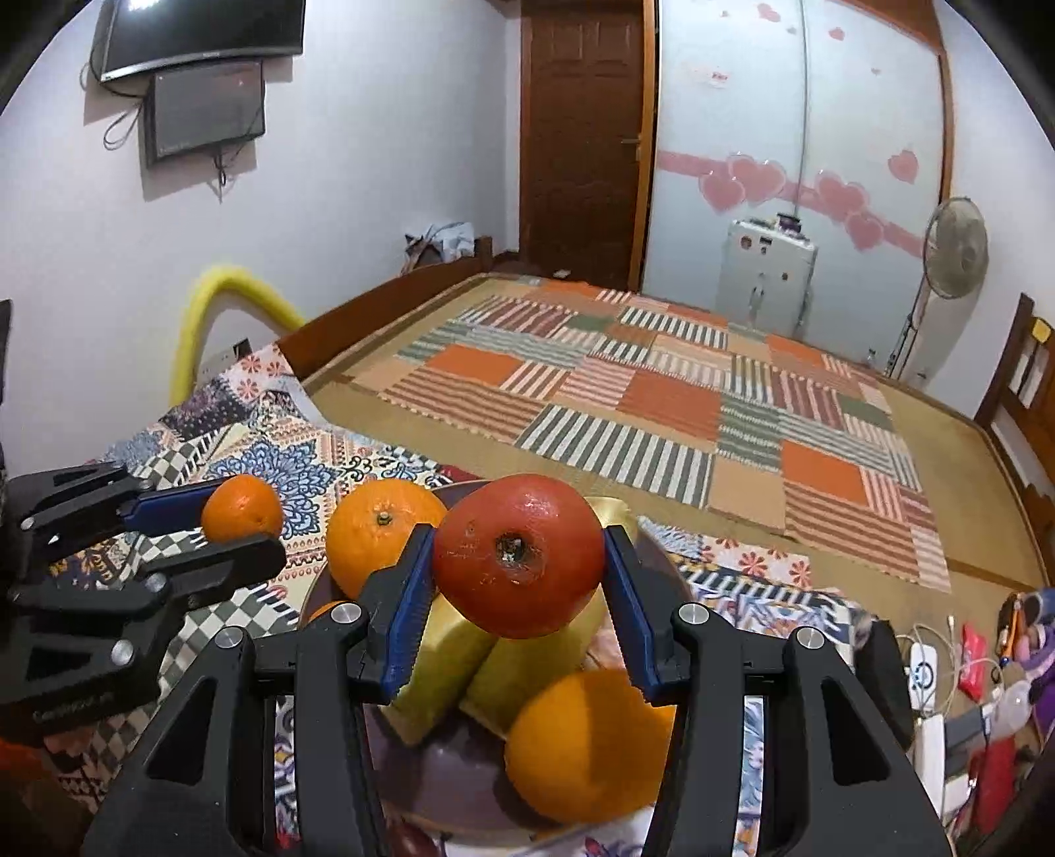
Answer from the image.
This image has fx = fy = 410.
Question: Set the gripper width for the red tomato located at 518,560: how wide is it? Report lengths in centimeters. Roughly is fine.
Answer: 4 centimeters

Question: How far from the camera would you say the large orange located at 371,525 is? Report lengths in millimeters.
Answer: 168 millimeters

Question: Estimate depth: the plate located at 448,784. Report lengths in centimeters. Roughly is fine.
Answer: 12 centimeters

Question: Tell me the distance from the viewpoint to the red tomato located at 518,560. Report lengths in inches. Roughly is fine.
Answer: 4 inches

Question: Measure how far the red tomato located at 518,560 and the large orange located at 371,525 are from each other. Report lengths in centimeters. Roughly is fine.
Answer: 10 centimeters

